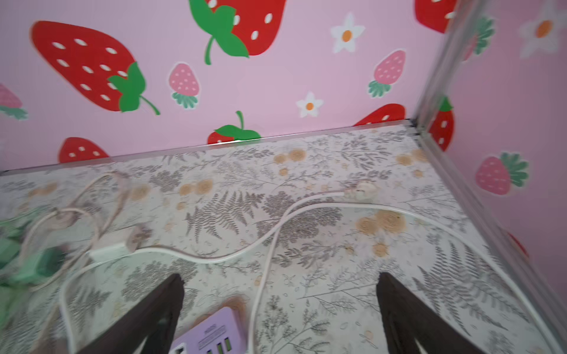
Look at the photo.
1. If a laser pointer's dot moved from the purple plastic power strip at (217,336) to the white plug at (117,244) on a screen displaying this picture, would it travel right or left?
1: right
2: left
2: left
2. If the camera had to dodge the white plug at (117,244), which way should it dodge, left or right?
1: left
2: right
2: right
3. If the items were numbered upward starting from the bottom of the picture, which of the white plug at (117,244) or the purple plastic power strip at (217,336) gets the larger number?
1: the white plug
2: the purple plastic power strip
1: the white plug
